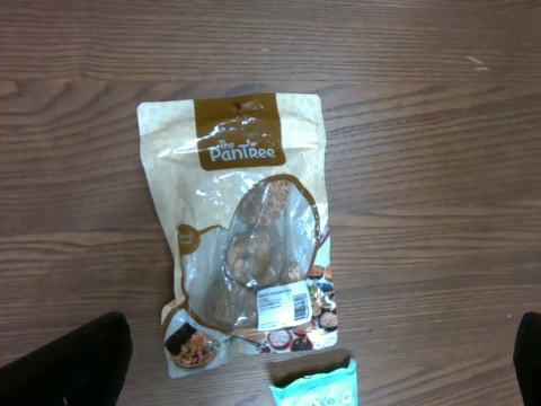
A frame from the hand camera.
Which of the printed white label located at <284, 300> or the package located at <233, 150> survives longer if the picture is cropped upward from its bottom?
the package

If your backpack had only a little room left, which would be harder to squeeze in: the package located at <233, 150> or the printed white label located at <284, 300>?
the package

At the same distance, could all of the package located at <233, 150> be captured in a frame sized to just contain the printed white label located at <284, 300>?
no

If someone viewed this photo upside down, would the package located at <233, 150> look higher than the printed white label located at <284, 300> to them?
no

